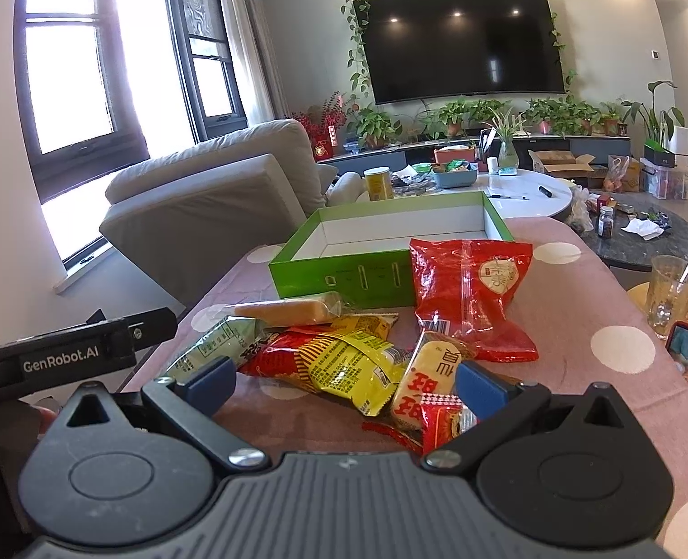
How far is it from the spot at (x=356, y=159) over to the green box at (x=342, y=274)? A string stretched from the spot at (x=356, y=159) to the green box at (x=342, y=274) would measure 2.19m.
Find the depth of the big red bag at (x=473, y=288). The photo places the big red bag at (x=473, y=288) at a depth of 0.27m.
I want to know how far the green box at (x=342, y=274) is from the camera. The depth at the green box at (x=342, y=274) is 0.37m.
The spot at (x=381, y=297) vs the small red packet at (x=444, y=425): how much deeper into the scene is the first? Seen from the camera, the spot at (x=381, y=297) lies further off than the small red packet at (x=444, y=425) by about 0.19m.
